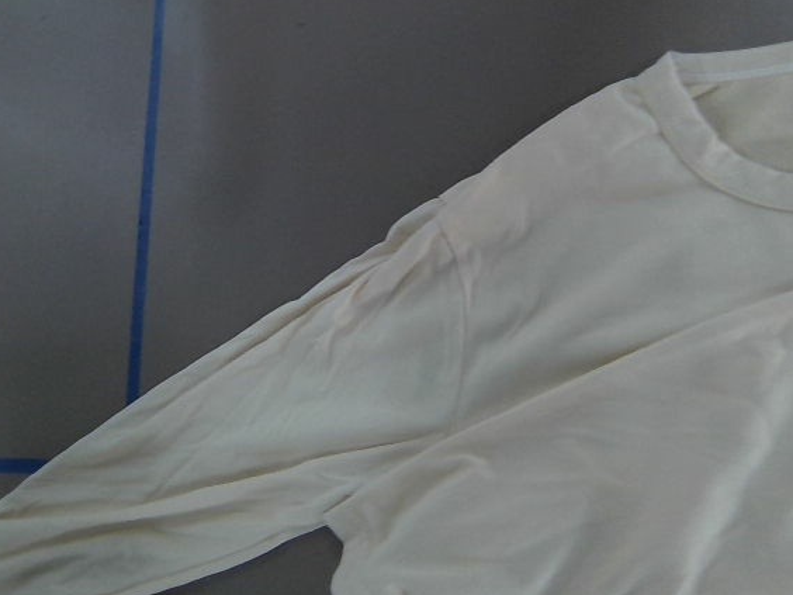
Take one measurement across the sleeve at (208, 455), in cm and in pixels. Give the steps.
Real span ≈ 12.3 cm
Edge pixels: (159, 384), (271, 547)
Apparent span = √((271 - 159)² + (547 - 384)²) = 198 px
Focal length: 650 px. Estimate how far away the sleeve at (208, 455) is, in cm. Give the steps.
Depth = focal length · real span / apparent span = 650 · 12.3 / 198 = 40.4 cm
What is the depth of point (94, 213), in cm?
47.3
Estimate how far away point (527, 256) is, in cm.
33.7
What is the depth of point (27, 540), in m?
0.423
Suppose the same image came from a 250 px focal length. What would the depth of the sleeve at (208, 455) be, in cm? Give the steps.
Depth = focal length · real span / apparent span = 250 · 12.3 / 198 = 15.5 cm
